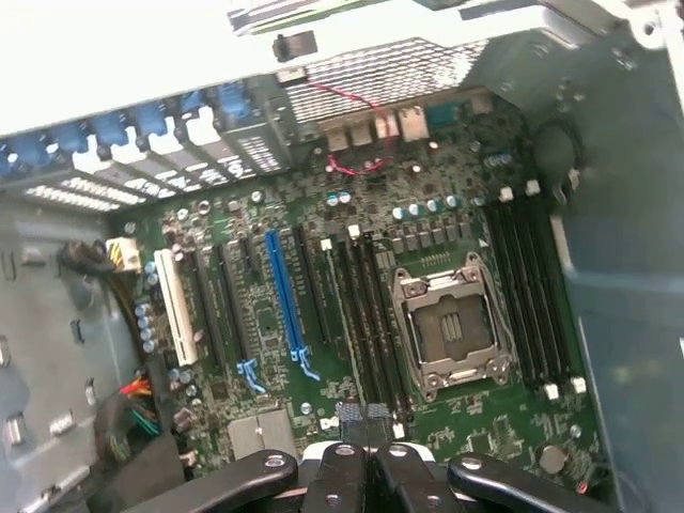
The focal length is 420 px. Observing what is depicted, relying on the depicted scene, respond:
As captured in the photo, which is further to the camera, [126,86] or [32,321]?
[32,321]

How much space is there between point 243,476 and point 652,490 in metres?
0.305

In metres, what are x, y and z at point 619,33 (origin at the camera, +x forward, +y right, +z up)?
(0.180, 0.120, 0.099)

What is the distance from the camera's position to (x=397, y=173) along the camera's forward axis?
321 millimetres

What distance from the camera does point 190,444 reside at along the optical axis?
0.318 meters

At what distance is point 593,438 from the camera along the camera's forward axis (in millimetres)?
318

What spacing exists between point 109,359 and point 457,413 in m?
0.255

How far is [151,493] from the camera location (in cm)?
25.2

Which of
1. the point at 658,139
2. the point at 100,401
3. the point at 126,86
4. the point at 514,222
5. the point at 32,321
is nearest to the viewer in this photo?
the point at 126,86

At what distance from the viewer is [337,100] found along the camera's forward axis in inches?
10.31

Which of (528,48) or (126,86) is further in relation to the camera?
(528,48)

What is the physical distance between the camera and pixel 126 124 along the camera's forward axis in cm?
20.8

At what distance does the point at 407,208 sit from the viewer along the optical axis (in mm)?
318

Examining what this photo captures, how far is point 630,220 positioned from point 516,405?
0.158m

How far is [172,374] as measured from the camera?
1.030 ft

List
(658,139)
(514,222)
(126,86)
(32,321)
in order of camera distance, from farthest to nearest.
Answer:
(514,222) > (32,321) > (658,139) > (126,86)

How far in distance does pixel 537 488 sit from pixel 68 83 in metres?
0.211

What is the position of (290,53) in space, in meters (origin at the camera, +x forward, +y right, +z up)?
(0.171, -0.021, 0.085)

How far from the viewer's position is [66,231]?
0.897 ft

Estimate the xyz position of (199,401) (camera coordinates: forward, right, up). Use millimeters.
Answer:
(321, -108, -107)

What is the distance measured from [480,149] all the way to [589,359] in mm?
177

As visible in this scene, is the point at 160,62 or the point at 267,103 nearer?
the point at 160,62

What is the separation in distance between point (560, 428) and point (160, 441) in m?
0.291
